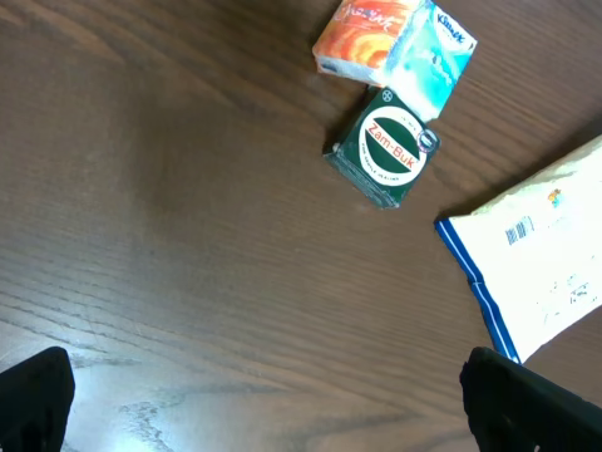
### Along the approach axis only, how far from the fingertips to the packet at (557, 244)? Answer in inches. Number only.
9.2

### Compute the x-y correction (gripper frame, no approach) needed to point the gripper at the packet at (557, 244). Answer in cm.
right: 25.2, down: 9.3

